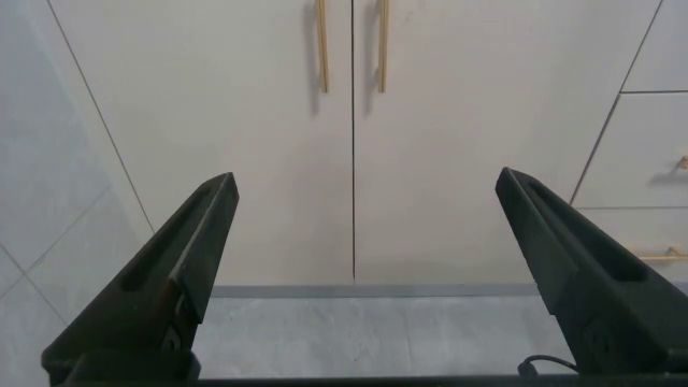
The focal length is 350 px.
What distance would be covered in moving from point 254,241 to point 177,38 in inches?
15.15

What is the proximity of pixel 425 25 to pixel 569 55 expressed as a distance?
0.212 metres

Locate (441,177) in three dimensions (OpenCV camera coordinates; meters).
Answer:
(0.171, -0.034, 0.617)

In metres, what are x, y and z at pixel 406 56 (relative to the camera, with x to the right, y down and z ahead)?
(0.089, -0.199, 0.494)

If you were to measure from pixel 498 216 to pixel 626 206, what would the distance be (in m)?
0.238

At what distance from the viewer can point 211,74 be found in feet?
1.671

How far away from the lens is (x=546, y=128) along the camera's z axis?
560 millimetres

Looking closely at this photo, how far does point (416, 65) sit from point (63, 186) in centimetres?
55.5

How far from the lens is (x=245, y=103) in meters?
0.536

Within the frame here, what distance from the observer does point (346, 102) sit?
1.754ft

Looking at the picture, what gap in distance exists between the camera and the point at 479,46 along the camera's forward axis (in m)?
0.486

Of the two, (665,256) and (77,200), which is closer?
(77,200)

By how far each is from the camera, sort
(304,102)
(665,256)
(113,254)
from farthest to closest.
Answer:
1. (665,256)
2. (113,254)
3. (304,102)

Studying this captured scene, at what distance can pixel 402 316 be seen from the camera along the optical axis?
0.839 m

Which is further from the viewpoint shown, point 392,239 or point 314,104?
point 392,239

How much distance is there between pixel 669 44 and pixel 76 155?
2.898 ft

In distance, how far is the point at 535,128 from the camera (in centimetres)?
56.0

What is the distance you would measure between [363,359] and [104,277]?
53.2 cm

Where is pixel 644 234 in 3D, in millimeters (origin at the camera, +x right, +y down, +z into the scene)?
(603, 75, 699)

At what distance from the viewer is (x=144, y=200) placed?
0.644 metres

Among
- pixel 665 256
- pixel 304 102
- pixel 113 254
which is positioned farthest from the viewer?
pixel 665 256

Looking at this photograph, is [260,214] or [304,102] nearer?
[304,102]

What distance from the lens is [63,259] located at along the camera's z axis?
527 millimetres
